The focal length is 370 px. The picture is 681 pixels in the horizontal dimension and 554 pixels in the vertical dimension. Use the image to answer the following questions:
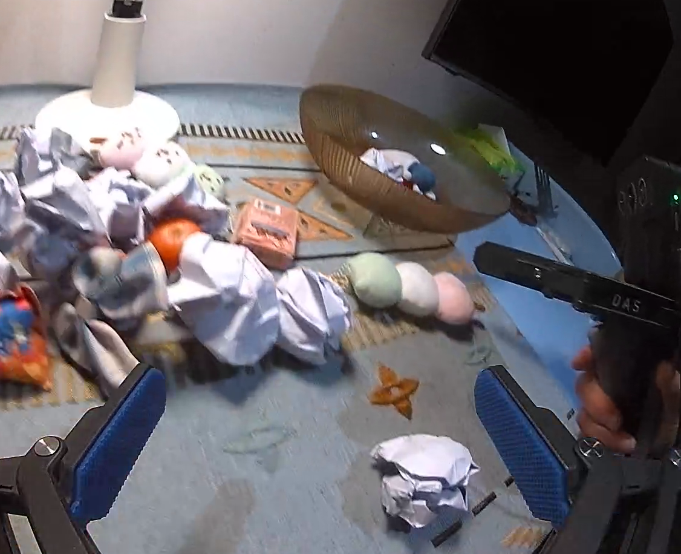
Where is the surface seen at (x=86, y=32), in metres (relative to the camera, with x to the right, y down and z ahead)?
(-0.286, -0.278, 0.280)

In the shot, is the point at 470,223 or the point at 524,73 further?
the point at 524,73

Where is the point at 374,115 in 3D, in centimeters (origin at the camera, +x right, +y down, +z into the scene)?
(5.0, -22.6, 48.7)

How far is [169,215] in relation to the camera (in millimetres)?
222

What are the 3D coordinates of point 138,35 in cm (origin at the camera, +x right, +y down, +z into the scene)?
(-19.7, -23.9, 27.1)

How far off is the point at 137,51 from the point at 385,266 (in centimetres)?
32.6

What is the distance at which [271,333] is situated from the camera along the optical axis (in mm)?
204

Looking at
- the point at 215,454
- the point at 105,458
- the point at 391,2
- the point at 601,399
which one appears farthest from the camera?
the point at 391,2

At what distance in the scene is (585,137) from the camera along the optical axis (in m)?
0.707

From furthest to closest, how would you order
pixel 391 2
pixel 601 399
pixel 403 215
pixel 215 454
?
pixel 391 2 → pixel 403 215 → pixel 601 399 → pixel 215 454

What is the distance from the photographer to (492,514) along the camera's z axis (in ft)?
0.659

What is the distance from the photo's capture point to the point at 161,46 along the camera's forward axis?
34.7cm

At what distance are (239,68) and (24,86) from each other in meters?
0.288

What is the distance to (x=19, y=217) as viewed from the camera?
0.133 meters

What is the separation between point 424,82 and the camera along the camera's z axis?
22.63 inches

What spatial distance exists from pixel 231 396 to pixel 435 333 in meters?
0.176

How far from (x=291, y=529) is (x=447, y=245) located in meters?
0.337

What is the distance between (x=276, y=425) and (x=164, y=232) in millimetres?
137

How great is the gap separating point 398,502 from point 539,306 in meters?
0.342

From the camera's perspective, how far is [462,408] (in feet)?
0.844

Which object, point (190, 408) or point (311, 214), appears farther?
point (311, 214)

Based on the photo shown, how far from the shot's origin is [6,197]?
0.531 ft

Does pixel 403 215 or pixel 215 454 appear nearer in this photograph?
pixel 215 454
